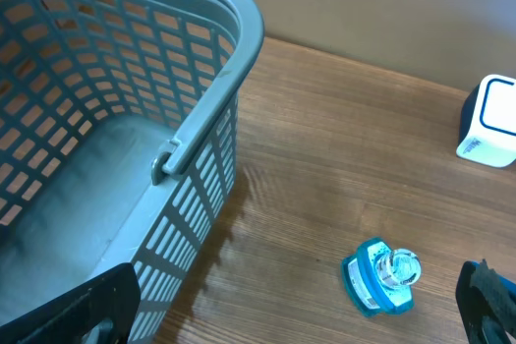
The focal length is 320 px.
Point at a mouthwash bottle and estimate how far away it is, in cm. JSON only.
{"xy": [380, 269], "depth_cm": 29.9}
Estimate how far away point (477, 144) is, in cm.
49.9
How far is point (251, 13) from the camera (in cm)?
25.1
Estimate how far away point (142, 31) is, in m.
0.350
